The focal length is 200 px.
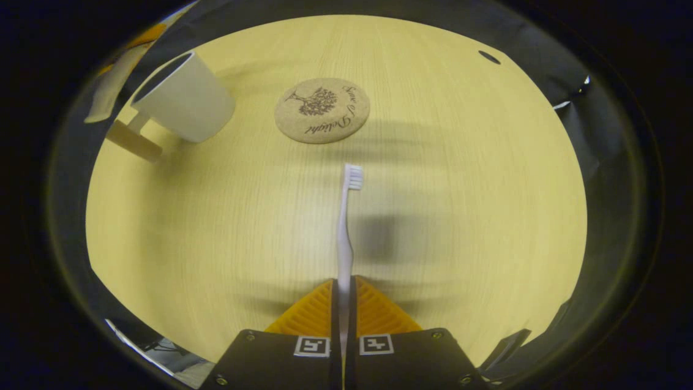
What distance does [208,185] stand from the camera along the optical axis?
15.3 centimetres

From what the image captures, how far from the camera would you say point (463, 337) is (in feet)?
0.399

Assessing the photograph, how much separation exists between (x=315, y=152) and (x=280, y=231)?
79mm

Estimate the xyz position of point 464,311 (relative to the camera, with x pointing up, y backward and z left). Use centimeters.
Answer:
(-12.2, -12.9, -11.3)

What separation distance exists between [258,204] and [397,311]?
0.444 ft

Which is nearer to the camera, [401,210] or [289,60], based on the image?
[401,210]

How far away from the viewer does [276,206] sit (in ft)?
0.492

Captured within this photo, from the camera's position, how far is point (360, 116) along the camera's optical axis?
0.539 feet

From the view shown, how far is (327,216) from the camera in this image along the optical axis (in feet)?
0.488

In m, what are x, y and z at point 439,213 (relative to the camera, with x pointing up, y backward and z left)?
(-0.017, -0.150, -0.078)

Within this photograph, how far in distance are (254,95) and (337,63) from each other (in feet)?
0.351

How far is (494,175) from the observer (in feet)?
0.520

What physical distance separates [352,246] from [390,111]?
14.4 centimetres

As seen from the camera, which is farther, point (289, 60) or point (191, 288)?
point (289, 60)

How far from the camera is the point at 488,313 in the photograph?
5.01 inches

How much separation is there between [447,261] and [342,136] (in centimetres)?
14.9

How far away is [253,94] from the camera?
6.98 inches

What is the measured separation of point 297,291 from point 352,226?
7.5 centimetres

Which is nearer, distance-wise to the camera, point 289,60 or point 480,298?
point 480,298

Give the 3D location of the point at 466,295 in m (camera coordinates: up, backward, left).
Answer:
(-0.102, -0.133, -0.111)

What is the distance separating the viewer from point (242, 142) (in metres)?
0.162
